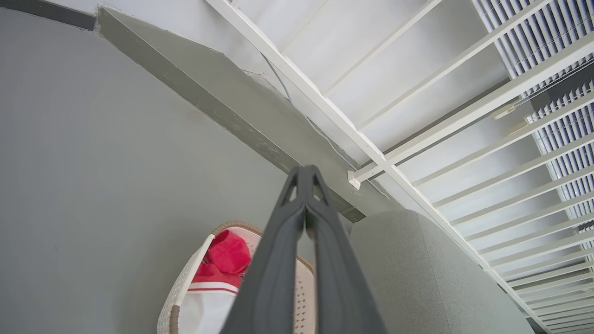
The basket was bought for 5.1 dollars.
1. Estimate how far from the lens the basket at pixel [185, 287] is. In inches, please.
12.2
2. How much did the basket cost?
The basket cost 5.1 dollars.
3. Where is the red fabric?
The red fabric is inside the basket.
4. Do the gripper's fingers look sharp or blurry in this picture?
Somewhat blurry
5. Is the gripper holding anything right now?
No, the gripper doesn't appear to be holding anything.
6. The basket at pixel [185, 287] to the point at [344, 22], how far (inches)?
37.1
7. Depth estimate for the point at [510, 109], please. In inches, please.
31.2
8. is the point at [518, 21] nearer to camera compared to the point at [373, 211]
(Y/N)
Y
